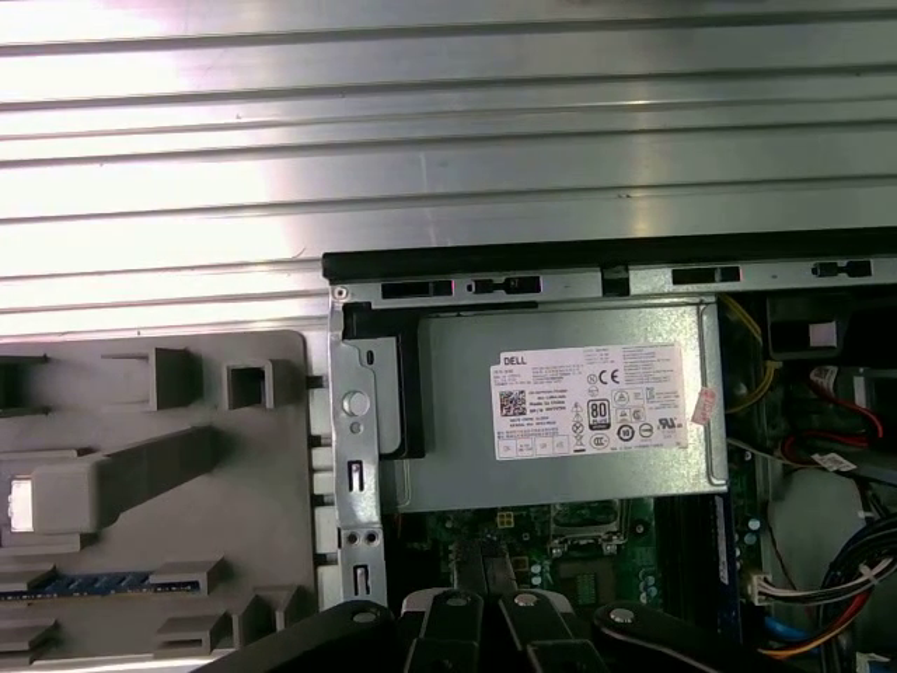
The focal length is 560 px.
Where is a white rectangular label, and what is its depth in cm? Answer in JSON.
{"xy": [590, 400], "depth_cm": 22.0}
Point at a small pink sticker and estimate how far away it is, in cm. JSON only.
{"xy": [705, 405], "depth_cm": 22.1}
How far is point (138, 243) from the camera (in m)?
0.375
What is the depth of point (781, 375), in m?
0.341
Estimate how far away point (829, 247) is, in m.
0.212
